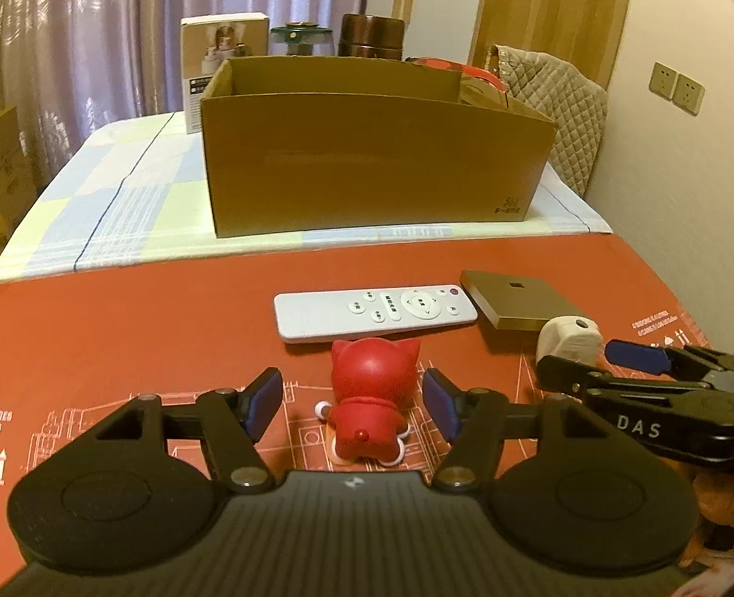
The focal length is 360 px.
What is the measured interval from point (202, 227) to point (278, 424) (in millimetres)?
205

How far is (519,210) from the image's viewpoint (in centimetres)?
36.5

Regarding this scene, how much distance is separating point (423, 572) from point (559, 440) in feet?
0.150

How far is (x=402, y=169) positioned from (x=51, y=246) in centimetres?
35.7

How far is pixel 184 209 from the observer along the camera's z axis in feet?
1.035

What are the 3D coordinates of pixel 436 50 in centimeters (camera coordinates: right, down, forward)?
(17.7, -60.8, 70.8)

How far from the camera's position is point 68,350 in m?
0.186

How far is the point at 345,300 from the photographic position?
9.25 inches

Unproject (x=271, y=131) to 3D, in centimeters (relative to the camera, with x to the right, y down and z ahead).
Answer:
(-6.9, -12.2, 23.3)

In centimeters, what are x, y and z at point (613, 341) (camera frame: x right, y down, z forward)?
(17.2, 3.1, 20.2)

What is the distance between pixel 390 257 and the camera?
30.4 cm

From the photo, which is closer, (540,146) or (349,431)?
(349,431)

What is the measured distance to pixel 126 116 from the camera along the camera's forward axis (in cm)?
106.5

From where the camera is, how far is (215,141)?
0.739ft

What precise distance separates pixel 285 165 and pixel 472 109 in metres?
0.162

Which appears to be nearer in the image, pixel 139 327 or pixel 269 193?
pixel 139 327

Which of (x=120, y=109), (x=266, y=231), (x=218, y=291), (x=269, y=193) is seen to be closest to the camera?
(x=218, y=291)

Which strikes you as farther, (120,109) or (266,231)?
(120,109)

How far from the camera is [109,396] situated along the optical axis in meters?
0.173

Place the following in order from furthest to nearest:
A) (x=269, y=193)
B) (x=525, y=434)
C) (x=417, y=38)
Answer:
1. (x=417, y=38)
2. (x=269, y=193)
3. (x=525, y=434)

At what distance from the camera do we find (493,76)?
0.520m

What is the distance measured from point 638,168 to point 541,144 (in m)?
0.712

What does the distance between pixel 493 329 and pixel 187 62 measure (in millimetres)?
512
